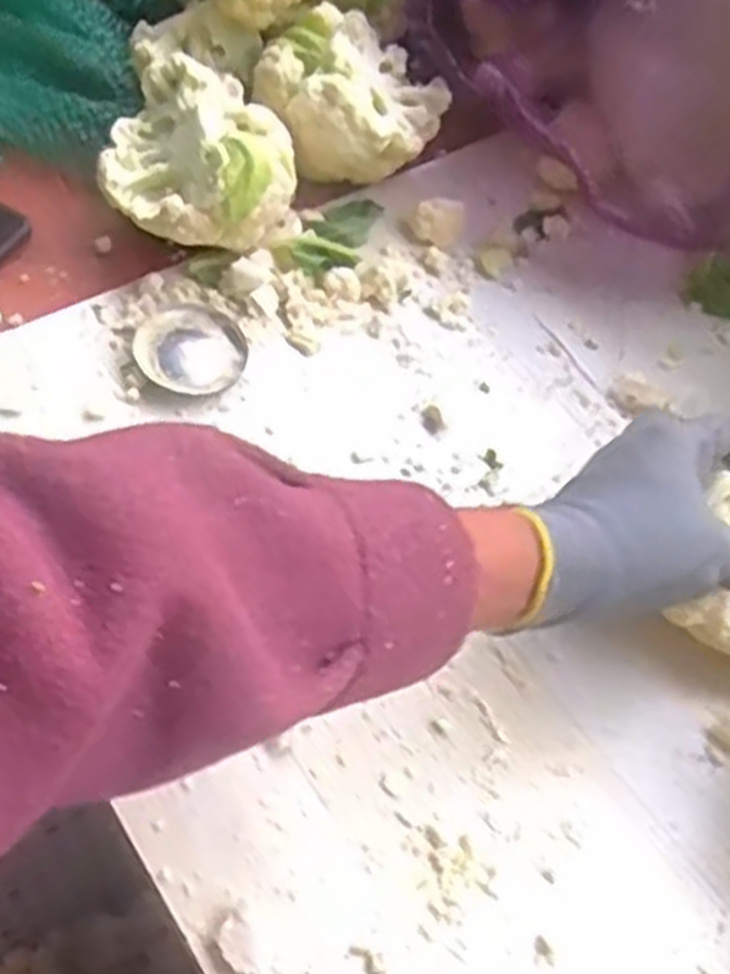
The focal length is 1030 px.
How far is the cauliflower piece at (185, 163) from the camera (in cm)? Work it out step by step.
Edge pixels: (115, 121), (288, 216)
Physical span ≈ 11.8 cm
Apparent span = √((288 - 115)² + (216 - 121)²) = 197 px
Depth = focal length × physical span / apparent span = 1030 × 11.8 / 197 = 61.7 cm
